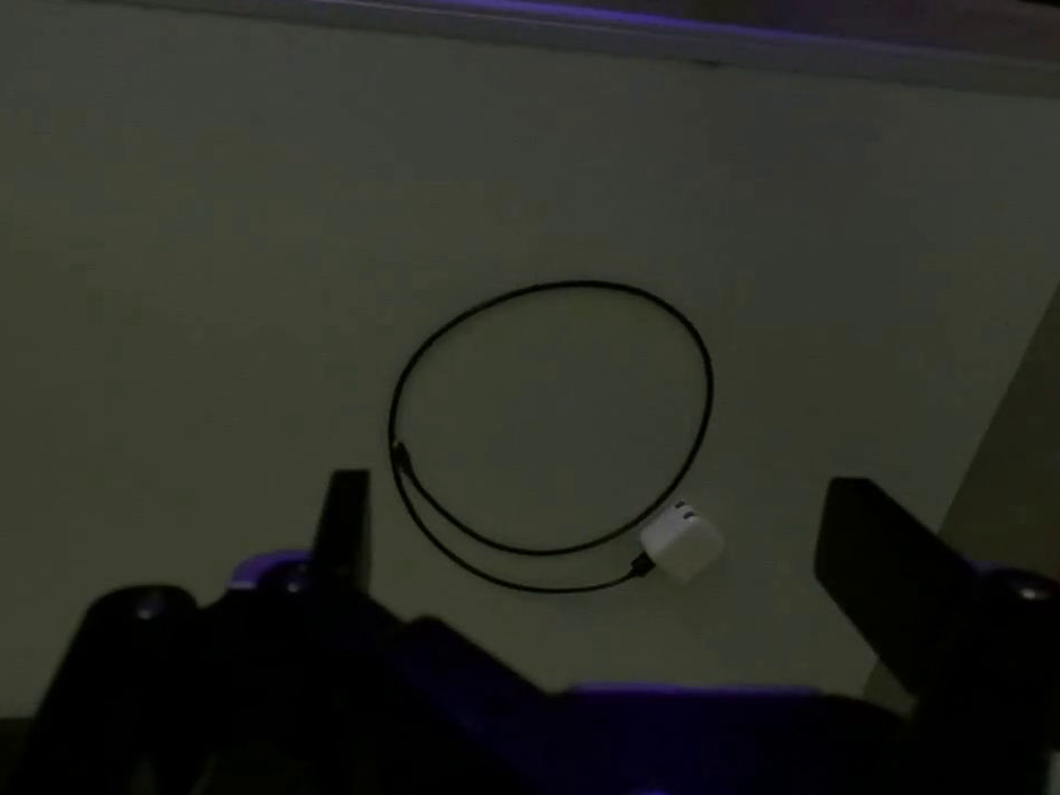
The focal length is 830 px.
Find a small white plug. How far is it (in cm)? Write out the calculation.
Position in the image: (682, 542)
Opposite edges: (655, 516), (706, 567)
Size in the image = √((706 − 655)² + (567 − 516)²) = 72 px
Physical size ≈ 5.0 cm
Depth = focal length × physical size ÷ size in the image = 830 × 5.0 ÷ 72 = 57.6 cm
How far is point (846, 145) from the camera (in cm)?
48.9
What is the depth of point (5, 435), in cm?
48.1
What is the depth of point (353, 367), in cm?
50.0
